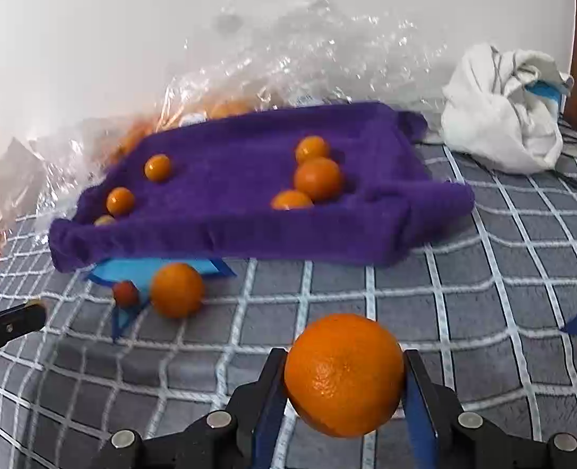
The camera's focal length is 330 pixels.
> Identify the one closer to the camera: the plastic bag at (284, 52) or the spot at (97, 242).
spot at (97, 242)
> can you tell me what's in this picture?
a black gripper is by a round orange fruit on a dark cloth with a pale grid pattern, with a purple tray, more orange round things, clear plastic and a white cloth behind it.
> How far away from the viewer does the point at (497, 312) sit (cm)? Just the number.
16.0
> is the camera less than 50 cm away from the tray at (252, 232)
yes
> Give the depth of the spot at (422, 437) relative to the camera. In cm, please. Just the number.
6.7
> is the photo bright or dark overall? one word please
bright
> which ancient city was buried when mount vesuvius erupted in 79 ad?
pompeii was buried by the eruption, along with nearby herculaneum.
